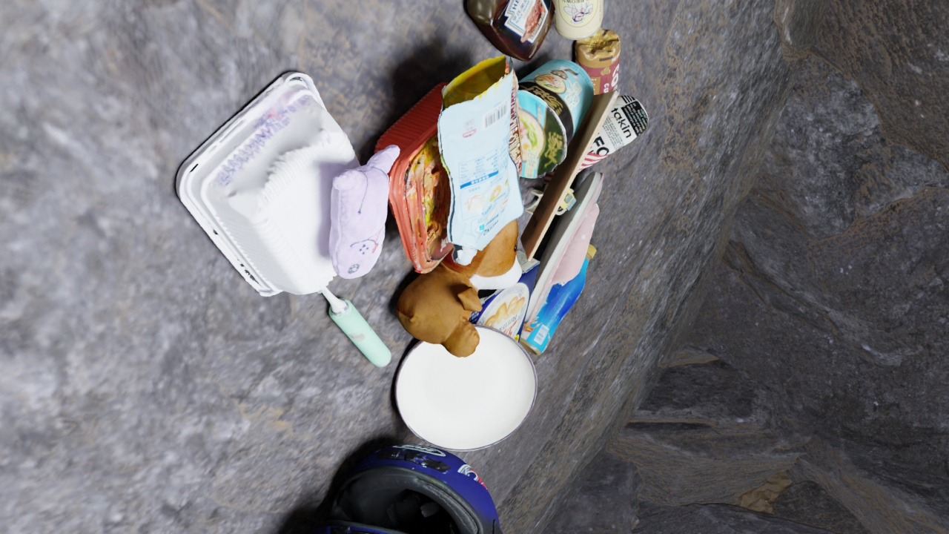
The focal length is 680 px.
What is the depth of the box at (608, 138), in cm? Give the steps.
Endpoints: (625, 94), (579, 172)
Actual span ~ 12.2 cm
Apparent span = sqrt((625 - 579)**2 + (172 - 94)**2) = 91 px
Distance from the camera = focal length * actual span / apparent span = 680 * 12.2 / 91 = 91.2 cm
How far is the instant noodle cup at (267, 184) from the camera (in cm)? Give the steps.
Endpoints: (212, 134), (333, 278)
Actual span ~ 15.3 cm
Apparent span = sqrt((333 - 212)**2 + (278 - 134)**2) = 188 px
Distance from the camera = focal length * actual span / apparent span = 680 * 15.3 / 188 = 55.3 cm
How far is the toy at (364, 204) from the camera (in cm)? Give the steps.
Endpoints: (375, 153), (352, 278)
Actual span ~ 10.1 cm
Apparent span = sqrt((375 - 352)**2 + (278 - 153)**2) = 127 px
Distance from the camera = focal length * actual span / apparent span = 680 * 10.1 / 127 = 54.1 cm
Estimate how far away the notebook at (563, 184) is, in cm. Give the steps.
Endpoints: (613, 90), (526, 254)
Actual span ~ 22.3 cm
Apparent span = sqrt((613 - 526)**2 + (254 - 90)**2) = 186 px
Distance from the camera = focal length * actual span / apparent span = 680 * 22.3 / 186 = 81.5 cm
